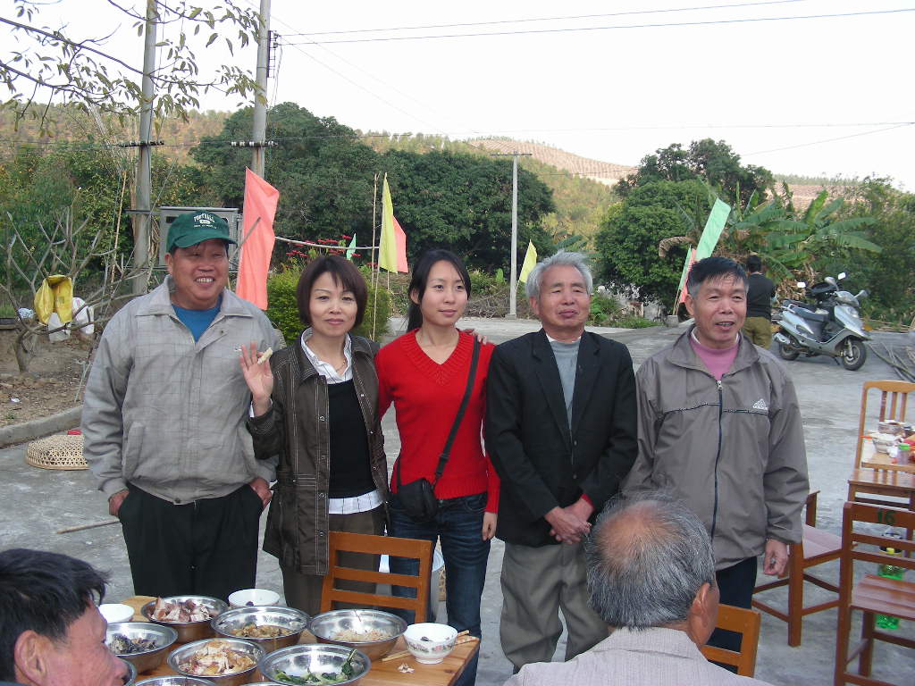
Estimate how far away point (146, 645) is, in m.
2.097
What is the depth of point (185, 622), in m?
2.280
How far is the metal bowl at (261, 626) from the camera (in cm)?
224.5
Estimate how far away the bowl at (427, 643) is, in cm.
222.8
